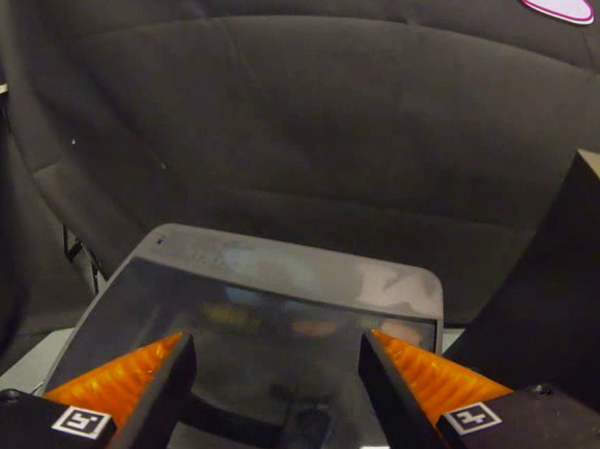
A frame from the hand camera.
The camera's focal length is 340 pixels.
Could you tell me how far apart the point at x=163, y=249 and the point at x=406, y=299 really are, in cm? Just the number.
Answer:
28.4
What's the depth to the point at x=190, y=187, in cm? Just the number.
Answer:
72.4
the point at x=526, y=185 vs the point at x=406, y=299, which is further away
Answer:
point at x=526, y=185
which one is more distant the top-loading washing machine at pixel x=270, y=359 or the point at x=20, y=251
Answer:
point at x=20, y=251
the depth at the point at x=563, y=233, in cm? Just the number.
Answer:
18.5
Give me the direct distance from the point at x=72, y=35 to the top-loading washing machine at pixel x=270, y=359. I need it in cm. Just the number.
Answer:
76.8
